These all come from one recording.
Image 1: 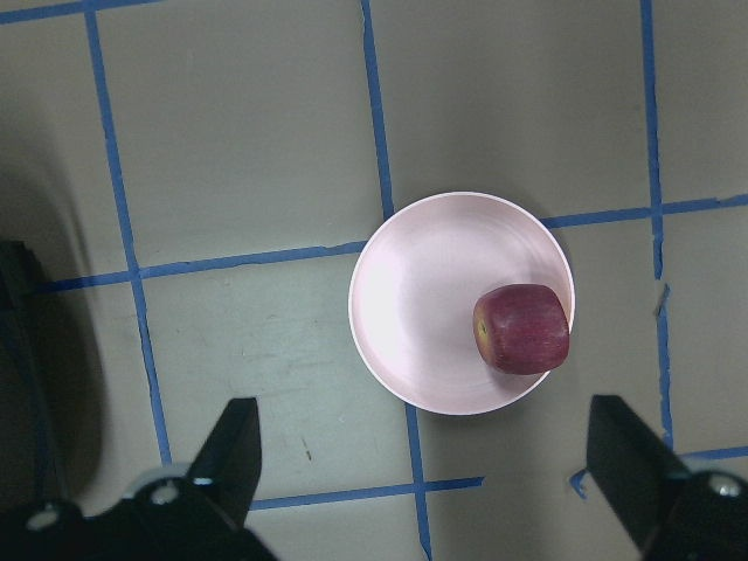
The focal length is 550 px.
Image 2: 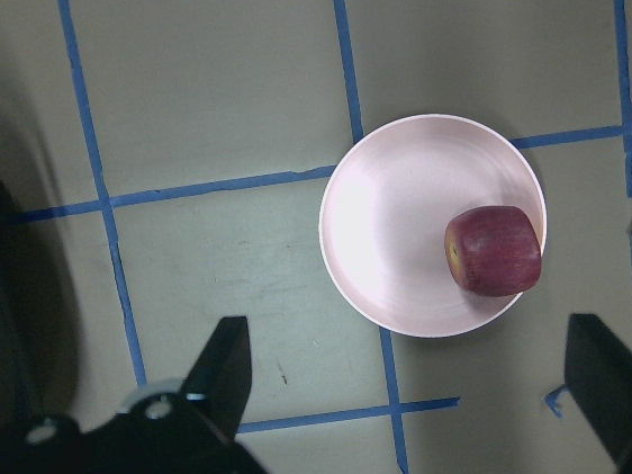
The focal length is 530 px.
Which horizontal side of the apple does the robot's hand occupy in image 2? left
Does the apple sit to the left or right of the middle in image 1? right
